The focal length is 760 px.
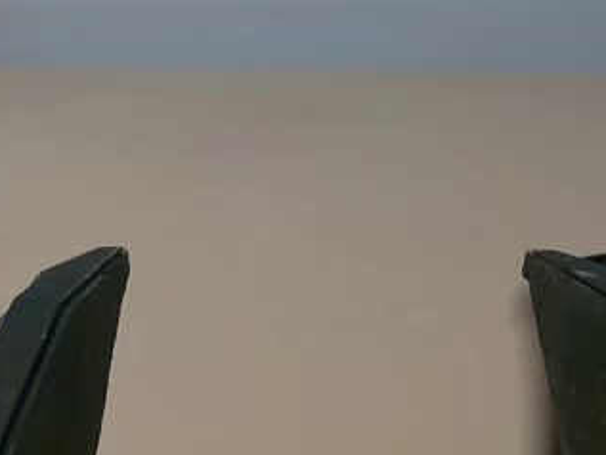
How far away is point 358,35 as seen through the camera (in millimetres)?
1324

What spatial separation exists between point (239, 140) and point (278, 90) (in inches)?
8.45

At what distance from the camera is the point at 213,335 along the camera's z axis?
381mm

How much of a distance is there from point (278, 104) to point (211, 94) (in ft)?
0.331

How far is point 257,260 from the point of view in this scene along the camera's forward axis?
0.463 metres

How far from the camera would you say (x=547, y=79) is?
963 mm

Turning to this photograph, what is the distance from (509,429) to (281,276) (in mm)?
168

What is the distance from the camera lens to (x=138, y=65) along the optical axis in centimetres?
135.3

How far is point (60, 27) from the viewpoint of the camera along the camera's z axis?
1.330m

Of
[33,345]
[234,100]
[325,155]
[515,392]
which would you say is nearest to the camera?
[33,345]

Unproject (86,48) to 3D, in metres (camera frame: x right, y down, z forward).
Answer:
(-0.398, -0.331, 1.343)

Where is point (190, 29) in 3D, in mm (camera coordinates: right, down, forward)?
(-203, -358, 1326)

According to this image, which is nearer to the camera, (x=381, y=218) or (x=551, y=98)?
(x=381, y=218)

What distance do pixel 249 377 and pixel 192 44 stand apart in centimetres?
108.2

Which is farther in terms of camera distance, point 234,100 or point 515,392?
point 234,100

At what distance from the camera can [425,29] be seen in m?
1.319

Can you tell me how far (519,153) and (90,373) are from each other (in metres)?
0.608

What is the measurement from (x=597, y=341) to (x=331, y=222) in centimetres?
41.8

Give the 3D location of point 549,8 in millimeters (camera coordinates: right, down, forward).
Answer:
(423, -377, 1299)

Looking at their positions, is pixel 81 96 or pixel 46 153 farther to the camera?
pixel 81 96

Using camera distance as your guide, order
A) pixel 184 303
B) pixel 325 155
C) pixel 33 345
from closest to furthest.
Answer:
1. pixel 33 345
2. pixel 184 303
3. pixel 325 155

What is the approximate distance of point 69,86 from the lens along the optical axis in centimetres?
93.3

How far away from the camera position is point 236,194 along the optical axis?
57.0cm
